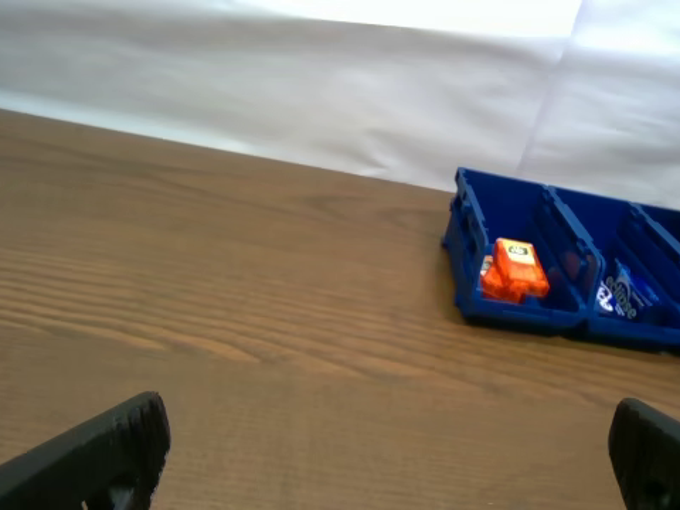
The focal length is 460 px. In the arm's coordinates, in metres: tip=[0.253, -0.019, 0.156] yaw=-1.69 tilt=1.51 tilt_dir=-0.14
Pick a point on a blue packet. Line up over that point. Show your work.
Blue packet: pixel (621, 295)
Going straight down, the gripper lands: below the picture
Gap right in the picture ≈ 0.250 m
Gap up in the picture ≈ 0.313 m
Picture right, in the arm's axes = (cos(yaw), sin(yaw)) = (cos(-1.69), sin(-1.69)) = (-0.119, -0.993)
Picture up, in the arm's axes = (-sin(yaw), cos(yaw)) = (0.993, -0.119)
Move = gap right * picture right + gap up * picture up = 0.250 * (-0.119, -0.993) + 0.313 * (0.993, -0.119) = (0.281, -0.285) m
New position = tip + move = (0.253, -0.019) + (0.281, -0.285) = (0.534, -0.304) m
Length of the move = sqrt(0.281^2 + (-0.285)^2) = 0.400 m
Lined up before moving (within 0.02 m)? 0.400 >= 0.02, so no
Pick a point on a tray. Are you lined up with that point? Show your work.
Tray: pixel (531, 315)
Going straight down, the gripper lands: below the picture
Gap right in the picture ≈ 0.143 m
Gap up in the picture ≈ 0.247 m
Picture right, in the arm's axes = (cos(yaw), sin(yaw)) = (cos(-1.69), sin(-1.69)) = (-0.119, -0.993)
Picture up, in the arm's axes = (-sin(yaw), cos(yaw)) = (0.993, -0.119)
Move = gap right * picture right + gap up * picture up = 0.143 * (-0.119, -0.993) + 0.247 * (0.993, -0.119) = (0.228, -0.171) m
New position = tip + move = (0.253, -0.019) + (0.228, -0.171) = (0.481, -0.190) m
Length of the move = sqrt(0.228^2 + (-0.171)^2) = 0.285 m
Lined up (within 0.02 m)? 0.285 >= 0.02, so no
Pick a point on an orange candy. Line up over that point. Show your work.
Orange candy: pixel (516, 269)
Going straight down, the gripper lands: below the picture
Gap right in the picture ≈ 0.129 m
Gap up in the picture ≈ 0.283 m
Picture right, in the arm's axes = (cos(yaw), sin(yaw)) = (cos(-1.69), sin(-1.69)) = (-0.119, -0.993)
Picture up, in the arm's axes = (-sin(yaw), cos(yaw)) = (0.993, -0.119)
Move = gap right * picture right + gap up * picture up = 0.129 * (-0.119, -0.993) + 0.283 * (0.993, -0.119) = (0.266, -0.162) m
New position = tip + move = (0.253, -0.019) + (0.266, -0.162) = (0.519, -0.181) m
Length of the move = sqrt(0.266^2 + (-0.162)^2) = 0.311 m
Lined up before moving (within 0.02 m)? 0.311 >= 0.02, so no
